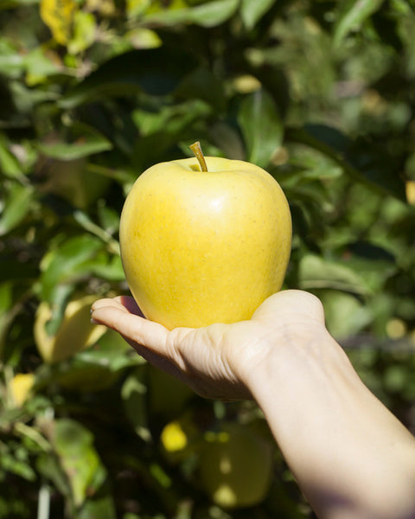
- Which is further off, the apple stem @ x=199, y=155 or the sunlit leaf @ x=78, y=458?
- The sunlit leaf
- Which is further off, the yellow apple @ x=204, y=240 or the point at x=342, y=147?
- The point at x=342, y=147
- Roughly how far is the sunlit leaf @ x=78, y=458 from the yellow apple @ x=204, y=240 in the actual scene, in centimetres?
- Roughly 20.7 centimetres
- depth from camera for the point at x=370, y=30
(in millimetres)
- Roughly 632 millimetres
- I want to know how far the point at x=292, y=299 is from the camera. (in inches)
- Roughly 18.7 inches
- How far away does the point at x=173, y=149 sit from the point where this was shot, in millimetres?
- Roughly 593 millimetres
